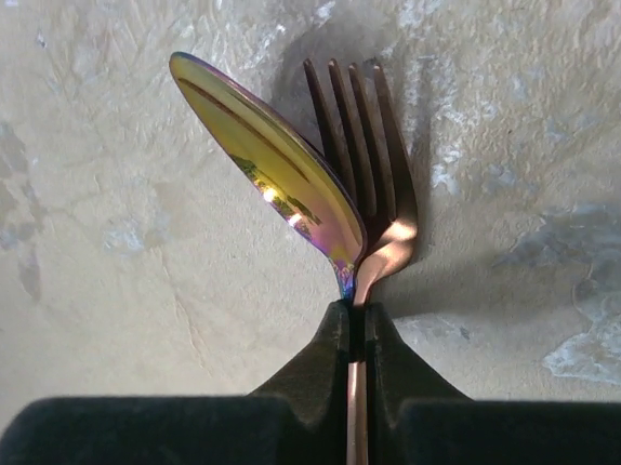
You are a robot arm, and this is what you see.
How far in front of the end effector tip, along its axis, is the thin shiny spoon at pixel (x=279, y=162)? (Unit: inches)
About 0.6 in.
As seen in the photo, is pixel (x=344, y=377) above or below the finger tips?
Below.
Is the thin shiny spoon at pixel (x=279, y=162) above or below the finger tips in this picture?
Above.
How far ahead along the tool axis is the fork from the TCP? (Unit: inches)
About 0.5 in.
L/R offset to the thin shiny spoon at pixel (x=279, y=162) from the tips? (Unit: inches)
Left 0.8 in.
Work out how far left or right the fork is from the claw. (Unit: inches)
Right 0.3 in.
